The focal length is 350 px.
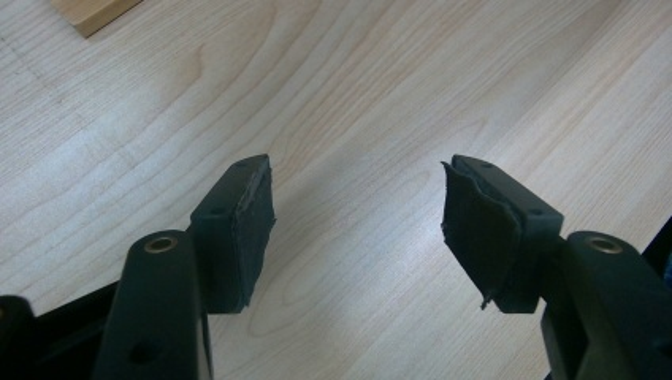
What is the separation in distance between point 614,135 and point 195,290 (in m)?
0.258

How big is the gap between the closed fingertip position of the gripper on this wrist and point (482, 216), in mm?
40

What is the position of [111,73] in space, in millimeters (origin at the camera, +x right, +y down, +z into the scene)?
(-113, -59, 172)

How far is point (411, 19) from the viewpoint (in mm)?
204

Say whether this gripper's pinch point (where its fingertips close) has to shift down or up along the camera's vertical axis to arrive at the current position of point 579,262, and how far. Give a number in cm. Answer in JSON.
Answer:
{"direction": "down", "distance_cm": 1.9}

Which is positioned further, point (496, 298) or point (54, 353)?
point (496, 298)

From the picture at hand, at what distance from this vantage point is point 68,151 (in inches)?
6.47

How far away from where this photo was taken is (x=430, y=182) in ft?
0.628

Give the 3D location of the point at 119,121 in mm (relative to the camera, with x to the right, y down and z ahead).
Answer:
(-108, -34, 170)

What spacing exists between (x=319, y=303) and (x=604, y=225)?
177 millimetres

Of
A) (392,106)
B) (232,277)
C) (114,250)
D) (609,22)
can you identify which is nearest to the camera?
(232,277)

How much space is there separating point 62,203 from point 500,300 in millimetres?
187

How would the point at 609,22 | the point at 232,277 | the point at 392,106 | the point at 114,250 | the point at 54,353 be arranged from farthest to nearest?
the point at 609,22
the point at 392,106
the point at 114,250
the point at 232,277
the point at 54,353

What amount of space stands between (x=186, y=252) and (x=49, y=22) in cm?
17.8

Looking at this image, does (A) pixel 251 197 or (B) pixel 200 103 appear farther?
(B) pixel 200 103

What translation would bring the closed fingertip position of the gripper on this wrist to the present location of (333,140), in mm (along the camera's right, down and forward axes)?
(-6, -22, 78)

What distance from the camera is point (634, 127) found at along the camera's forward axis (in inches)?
8.59

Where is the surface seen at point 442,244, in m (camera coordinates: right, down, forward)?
(0.058, 0.030, 0.188)

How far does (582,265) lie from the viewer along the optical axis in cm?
6.6

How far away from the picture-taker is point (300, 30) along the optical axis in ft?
0.628

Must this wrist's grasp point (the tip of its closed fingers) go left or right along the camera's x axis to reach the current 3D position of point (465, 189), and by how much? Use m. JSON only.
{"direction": "right", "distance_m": 0.032}

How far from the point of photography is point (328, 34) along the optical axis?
0.194 m

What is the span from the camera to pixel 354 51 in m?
0.195

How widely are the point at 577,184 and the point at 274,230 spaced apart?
7.13 inches

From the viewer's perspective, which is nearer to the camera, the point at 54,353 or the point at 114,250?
the point at 54,353

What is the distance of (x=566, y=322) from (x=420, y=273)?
0.116 meters

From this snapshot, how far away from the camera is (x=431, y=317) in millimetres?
181
